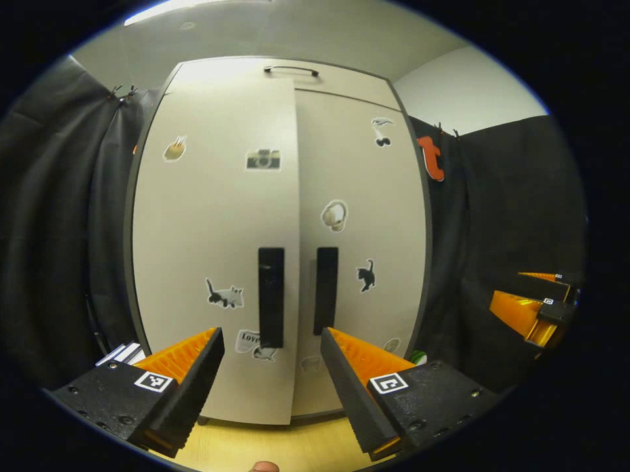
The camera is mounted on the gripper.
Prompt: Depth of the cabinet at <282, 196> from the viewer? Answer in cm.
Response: Approx. 23.3 cm.

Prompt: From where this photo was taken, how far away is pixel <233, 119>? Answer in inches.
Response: Approx. 9.2 in.

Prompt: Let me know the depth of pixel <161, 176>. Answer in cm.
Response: Approx. 21.9 cm.

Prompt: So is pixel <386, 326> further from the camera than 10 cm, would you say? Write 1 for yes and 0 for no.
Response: 1

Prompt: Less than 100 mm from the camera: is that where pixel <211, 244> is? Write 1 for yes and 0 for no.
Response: 0

